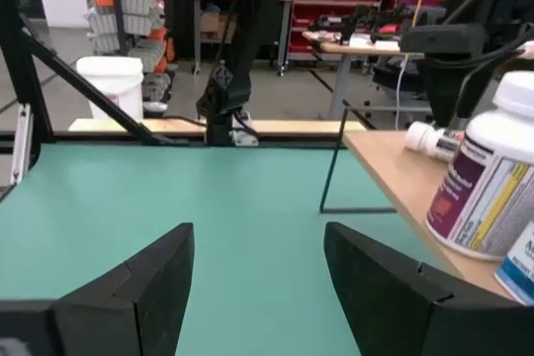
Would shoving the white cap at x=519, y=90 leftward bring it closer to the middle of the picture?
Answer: Yes
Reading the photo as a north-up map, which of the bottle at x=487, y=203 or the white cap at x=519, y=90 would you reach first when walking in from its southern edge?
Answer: The bottle
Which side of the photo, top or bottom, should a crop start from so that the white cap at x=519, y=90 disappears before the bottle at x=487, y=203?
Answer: Top
